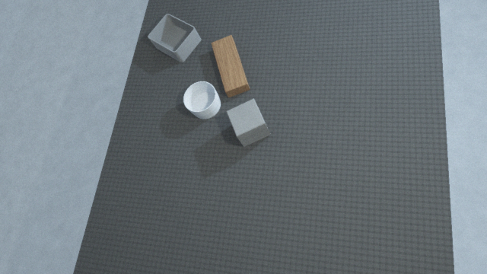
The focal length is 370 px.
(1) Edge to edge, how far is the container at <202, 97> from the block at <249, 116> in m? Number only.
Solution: 0.042
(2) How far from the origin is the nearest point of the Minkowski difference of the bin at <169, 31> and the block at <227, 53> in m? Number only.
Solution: 0.044
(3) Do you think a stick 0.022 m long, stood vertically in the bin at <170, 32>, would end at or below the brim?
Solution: Yes.
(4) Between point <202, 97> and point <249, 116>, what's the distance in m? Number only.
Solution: 0.147
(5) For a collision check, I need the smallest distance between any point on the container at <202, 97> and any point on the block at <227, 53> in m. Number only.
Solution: 0.016
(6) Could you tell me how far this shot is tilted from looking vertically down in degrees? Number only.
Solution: 26
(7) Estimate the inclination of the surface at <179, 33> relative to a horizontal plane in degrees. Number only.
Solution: 1
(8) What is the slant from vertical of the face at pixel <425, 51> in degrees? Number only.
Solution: 90
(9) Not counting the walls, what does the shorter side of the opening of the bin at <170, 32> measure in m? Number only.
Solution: 0.068
